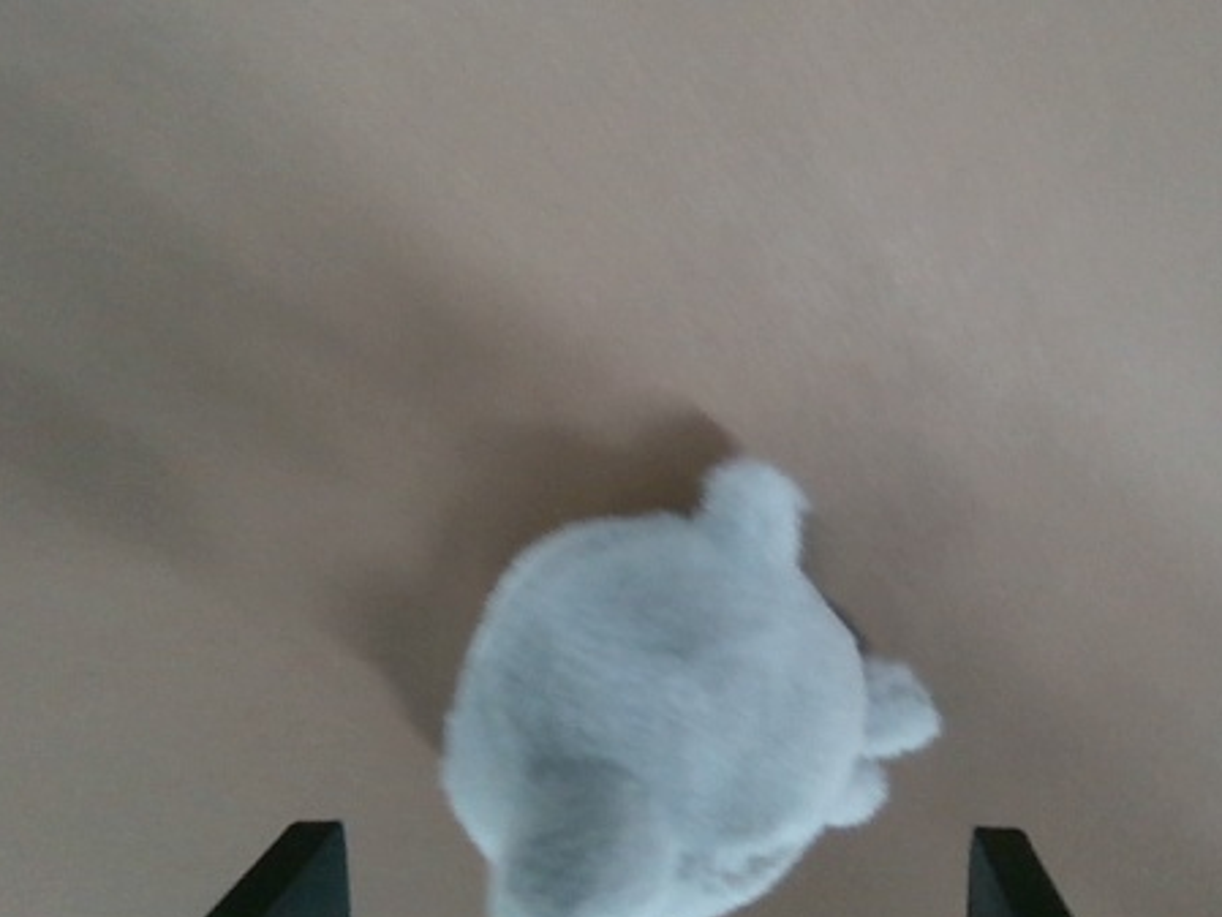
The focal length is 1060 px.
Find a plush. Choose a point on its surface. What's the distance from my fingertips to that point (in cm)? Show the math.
Where the fingertips would meet: at (658, 886), depth ~ 16.4 cm
Plush: at (670, 714), depth ~ 19.9 cm
Ahead = object depth - fingertip depth = 19.9 - 16.4 = 3.5 cm
Right of the fingertips ~ 0.0 cm
Down from the fingertips ~ -2.0 cm
Distance = sqrt(ahead**2 + right**2 + down**2) = sqrt(3.5**2 + 0.0**2 + (-2.0)**2) = 4.0 cm
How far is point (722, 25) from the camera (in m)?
0.21
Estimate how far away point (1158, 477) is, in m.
0.27
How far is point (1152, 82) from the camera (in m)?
0.23
